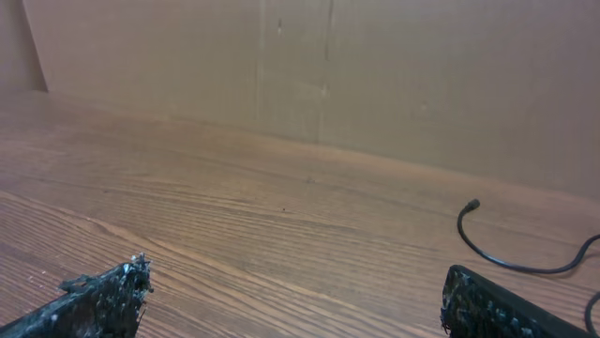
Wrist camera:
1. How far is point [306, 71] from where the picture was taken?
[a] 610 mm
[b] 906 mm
a
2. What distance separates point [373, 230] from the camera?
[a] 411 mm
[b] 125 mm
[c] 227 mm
a
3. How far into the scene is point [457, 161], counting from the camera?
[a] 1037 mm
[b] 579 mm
b
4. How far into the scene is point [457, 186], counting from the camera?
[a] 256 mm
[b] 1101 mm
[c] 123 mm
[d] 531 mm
d
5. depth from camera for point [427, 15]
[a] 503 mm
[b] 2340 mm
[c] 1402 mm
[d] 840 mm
a
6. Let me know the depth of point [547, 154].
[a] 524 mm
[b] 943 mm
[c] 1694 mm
a
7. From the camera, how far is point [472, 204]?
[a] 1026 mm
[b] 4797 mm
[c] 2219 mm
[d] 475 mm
d
